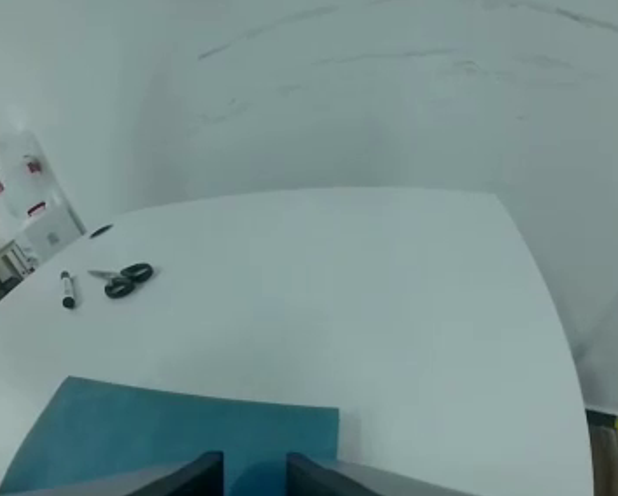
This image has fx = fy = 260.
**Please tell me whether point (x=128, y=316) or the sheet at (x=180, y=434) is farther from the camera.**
Point (x=128, y=316)

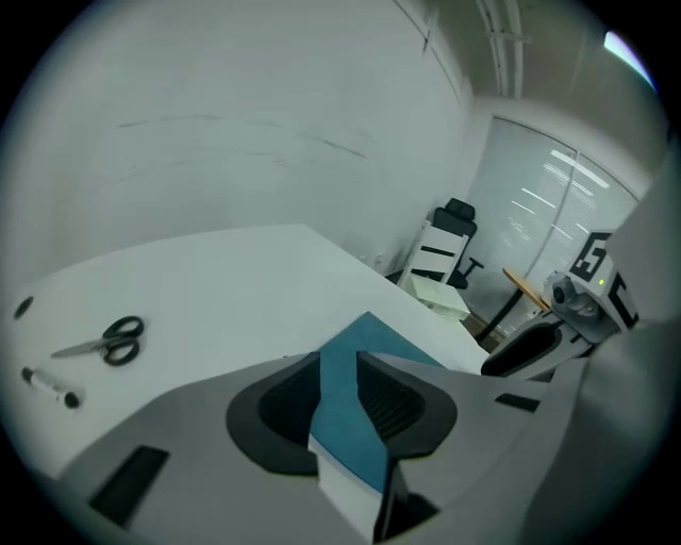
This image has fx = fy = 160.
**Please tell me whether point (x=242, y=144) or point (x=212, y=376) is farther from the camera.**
Point (x=242, y=144)

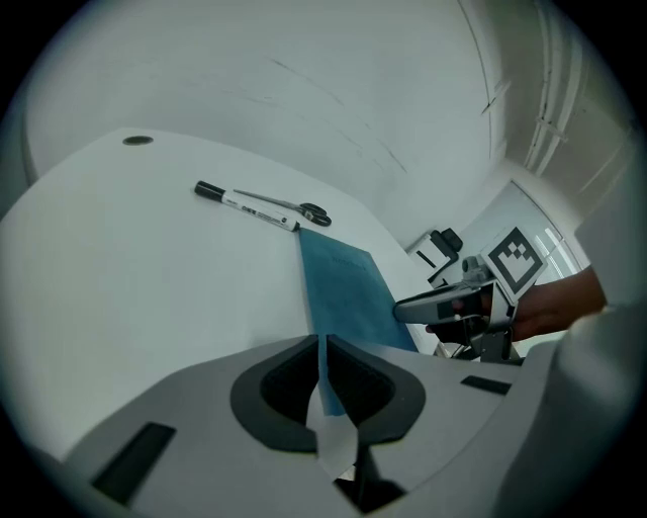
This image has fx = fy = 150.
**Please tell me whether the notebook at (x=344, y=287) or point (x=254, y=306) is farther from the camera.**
The notebook at (x=344, y=287)

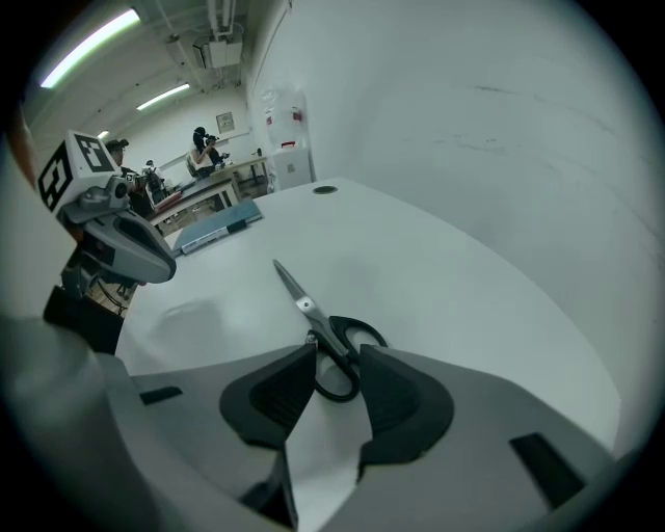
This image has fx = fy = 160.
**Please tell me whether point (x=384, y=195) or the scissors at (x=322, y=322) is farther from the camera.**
Point (x=384, y=195)

